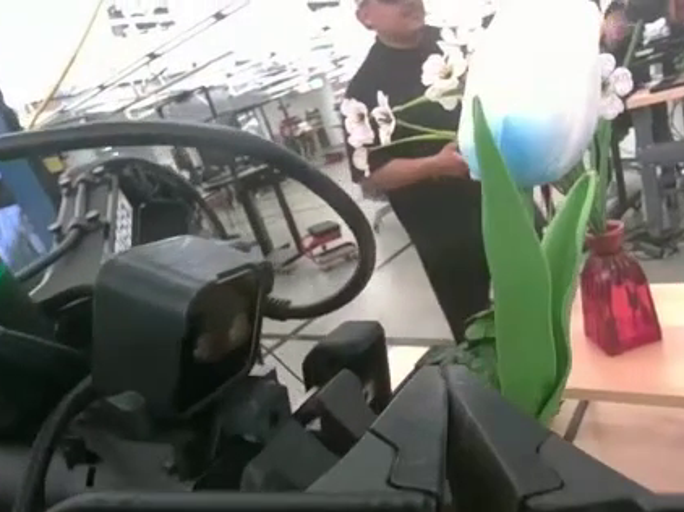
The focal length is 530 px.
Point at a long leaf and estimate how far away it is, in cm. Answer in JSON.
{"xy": [525, 345], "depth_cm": 13.0}
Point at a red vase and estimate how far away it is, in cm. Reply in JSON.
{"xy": [619, 315], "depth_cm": 46.3}
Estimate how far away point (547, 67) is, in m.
0.117
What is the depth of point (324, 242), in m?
4.566
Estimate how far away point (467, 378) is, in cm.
9.8
